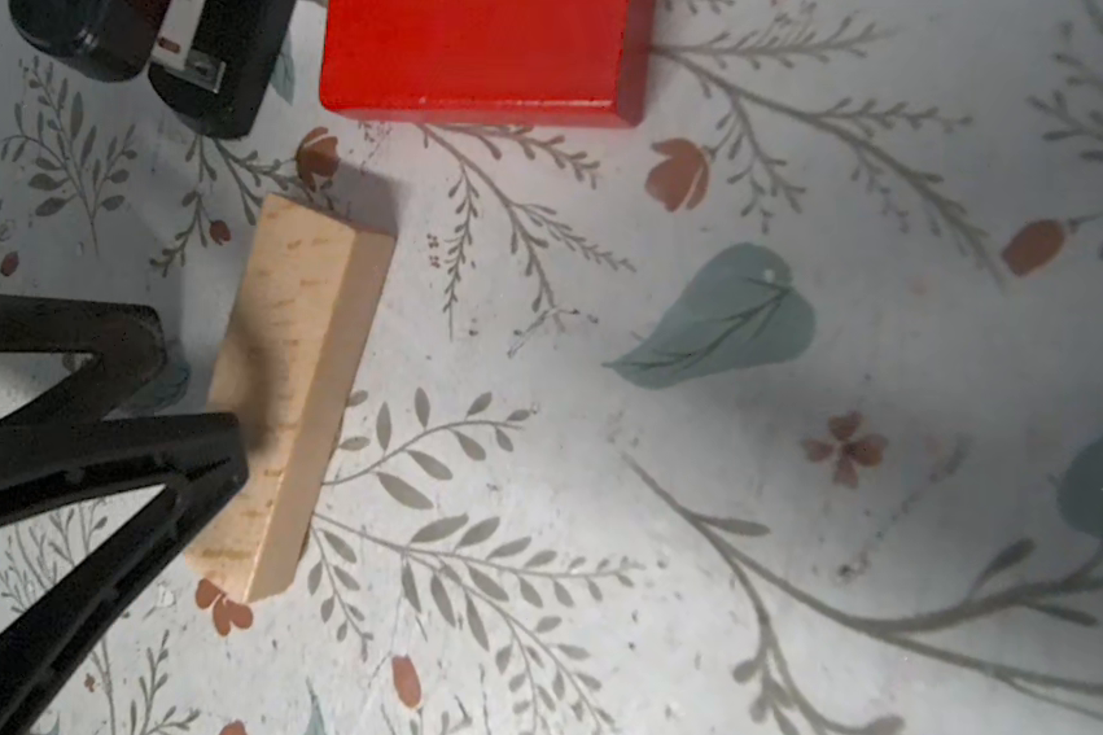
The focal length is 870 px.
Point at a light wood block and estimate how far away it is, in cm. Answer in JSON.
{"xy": [318, 267], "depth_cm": 16.9}
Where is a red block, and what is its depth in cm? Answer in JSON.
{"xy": [499, 29], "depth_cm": 15.1}
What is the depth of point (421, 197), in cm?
17.5
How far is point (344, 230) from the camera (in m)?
0.17
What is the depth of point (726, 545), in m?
0.14
